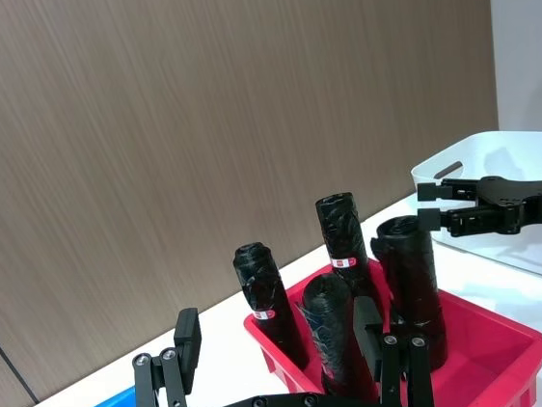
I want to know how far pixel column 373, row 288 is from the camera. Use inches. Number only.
18.4

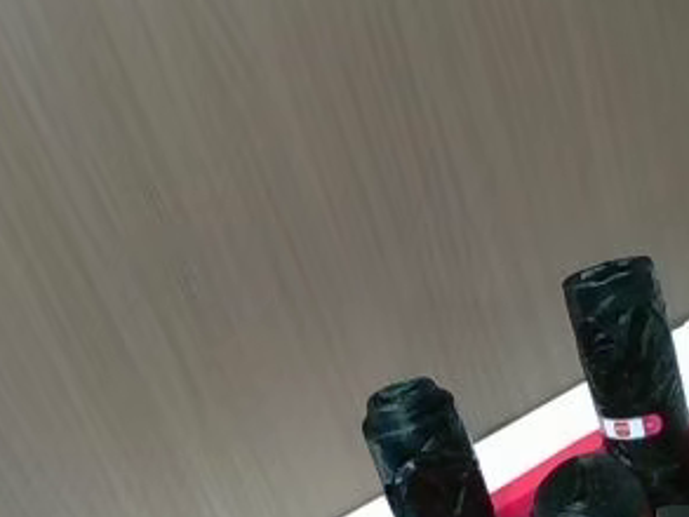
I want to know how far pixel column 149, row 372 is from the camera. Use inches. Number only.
22.1

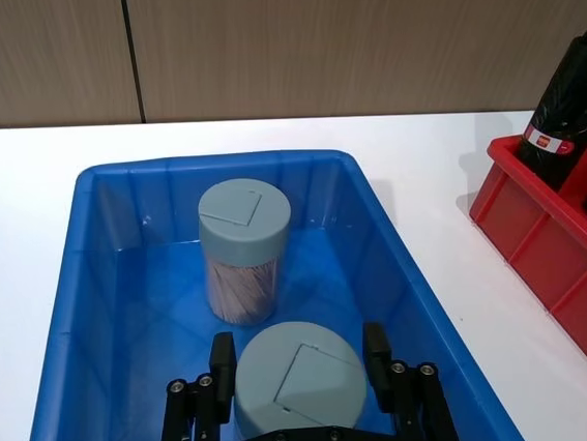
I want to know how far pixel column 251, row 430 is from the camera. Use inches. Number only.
6.2

